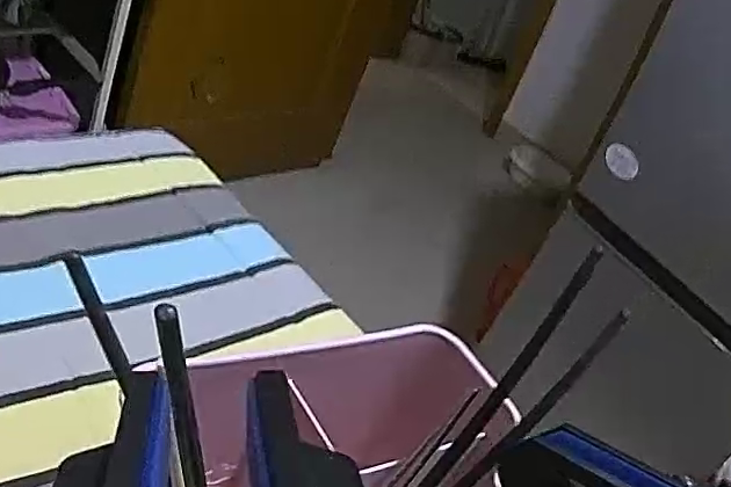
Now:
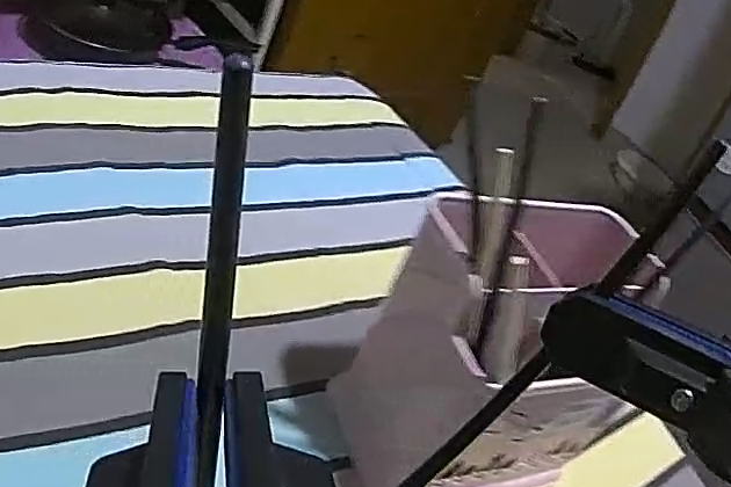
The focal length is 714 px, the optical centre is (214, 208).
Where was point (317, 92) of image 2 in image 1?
[111, 155]
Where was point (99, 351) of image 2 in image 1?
out of view
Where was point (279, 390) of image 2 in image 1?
out of view
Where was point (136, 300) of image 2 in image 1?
out of view
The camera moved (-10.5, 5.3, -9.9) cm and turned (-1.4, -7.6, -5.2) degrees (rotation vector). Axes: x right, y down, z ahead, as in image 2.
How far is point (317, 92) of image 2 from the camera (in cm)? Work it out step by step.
In image 1: (111, 155)
Lens distortion: small
Corrected for the turn = (111, 155) rotated by (1.4, 7.6, 5.2) degrees = (212, 133)
Parallax in x = 212 - 317 = -105 px
Pixels from centre = 212 - 214 = -2 px
Depth = (focal length · move right - pixels from centre · move ahead) / parallax = (714 · (-10.5) - (-2) · (-9.9)) / (-105) = (-7497 - 19.8) / (-105) = -7516.8 / (-105) = 71.6 cm
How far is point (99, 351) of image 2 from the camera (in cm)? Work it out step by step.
In image 1: out of view, so can't triangulate
Depth ≈ 37.6 cm
